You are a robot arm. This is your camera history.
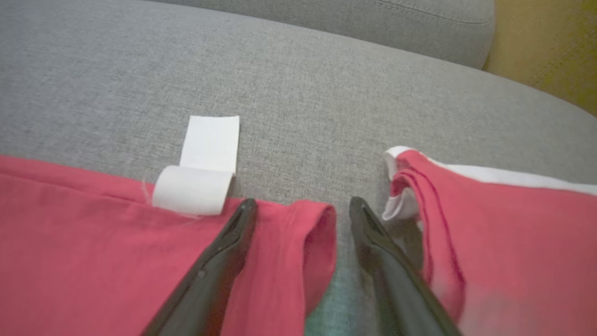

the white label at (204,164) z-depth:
0.108 m
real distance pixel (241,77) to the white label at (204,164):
0.066 m
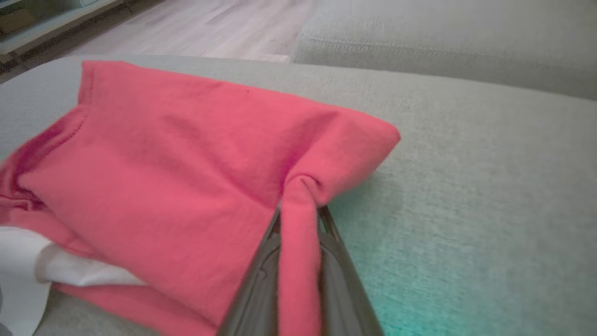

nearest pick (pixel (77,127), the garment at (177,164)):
the garment at (177,164)
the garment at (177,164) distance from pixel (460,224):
0.143 m
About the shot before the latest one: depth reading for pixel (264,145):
0.119 m
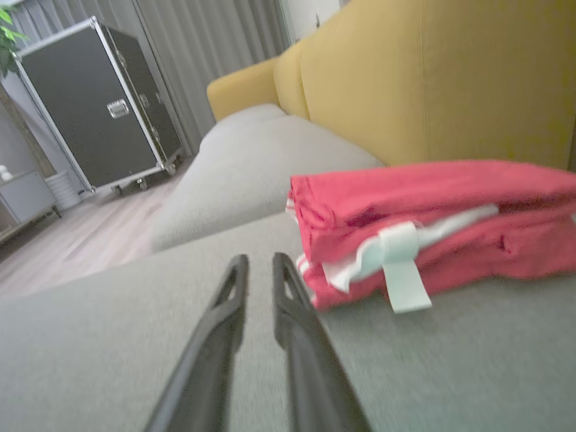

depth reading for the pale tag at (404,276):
0.206 m
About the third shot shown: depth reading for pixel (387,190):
0.255 m
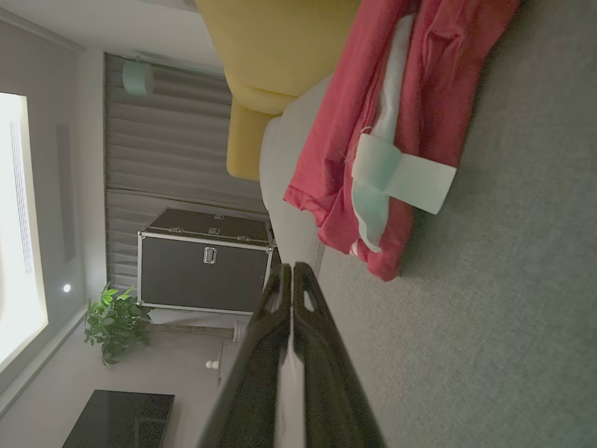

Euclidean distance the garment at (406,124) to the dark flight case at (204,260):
2.684 m
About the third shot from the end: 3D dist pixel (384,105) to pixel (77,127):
0.214 m
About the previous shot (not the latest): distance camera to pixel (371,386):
0.172 m
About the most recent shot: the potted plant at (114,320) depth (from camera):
2.956 m
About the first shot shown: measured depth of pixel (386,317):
0.065 m
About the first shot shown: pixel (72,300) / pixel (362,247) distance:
0.101 m
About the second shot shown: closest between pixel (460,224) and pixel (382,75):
pixel (460,224)
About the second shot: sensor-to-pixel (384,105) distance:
0.181 m
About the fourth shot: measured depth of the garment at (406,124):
0.176 m
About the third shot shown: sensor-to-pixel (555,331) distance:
0.179 m
